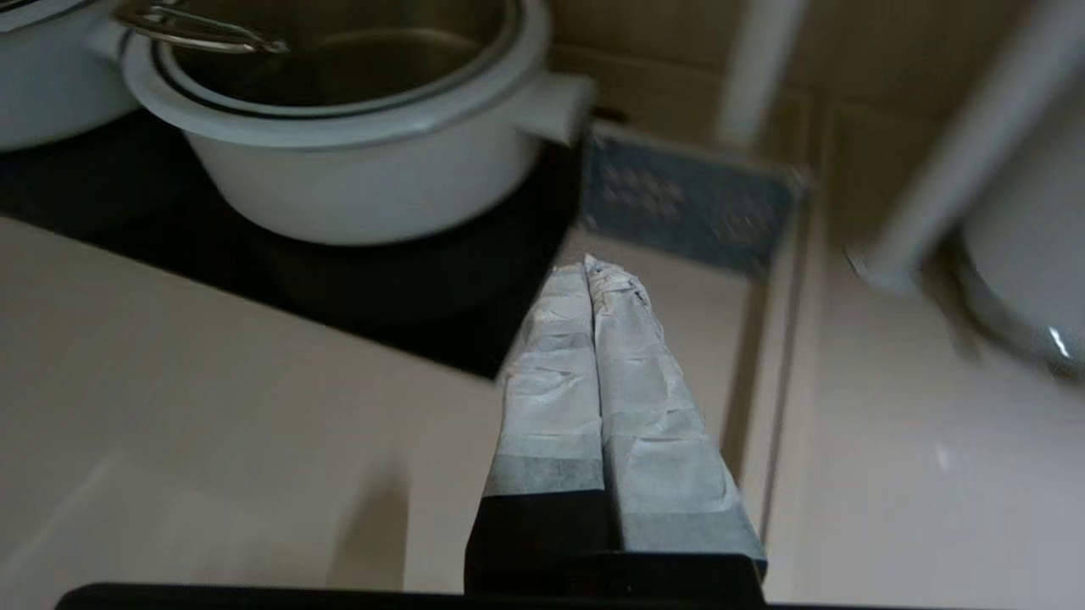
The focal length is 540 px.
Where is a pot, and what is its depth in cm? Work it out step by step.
Pixel: (367, 113)
Edge pixels: (169, 122), (583, 122)
Apparent size = 583 − 169 = 414 px
True size ≈ 30.0 cm
Distance from the camera = focal length × true size ÷ apparent size = 540 × 30.0 ÷ 414 = 39.1 cm
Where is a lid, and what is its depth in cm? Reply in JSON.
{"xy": [370, 53], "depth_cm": 58.3}
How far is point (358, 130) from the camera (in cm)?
36.4
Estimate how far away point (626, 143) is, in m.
0.40
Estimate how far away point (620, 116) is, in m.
0.55
